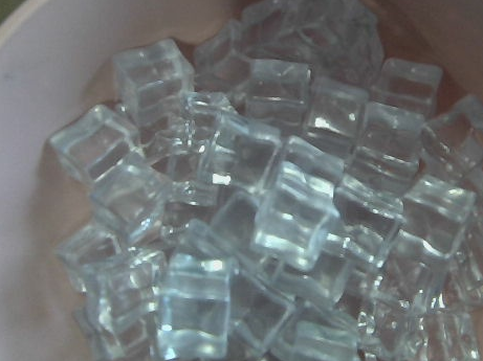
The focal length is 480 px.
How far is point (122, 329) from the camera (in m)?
0.175
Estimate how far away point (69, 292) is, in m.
0.190
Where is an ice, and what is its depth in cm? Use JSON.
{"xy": [89, 145], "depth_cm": 17.7}
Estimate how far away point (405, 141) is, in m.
0.170
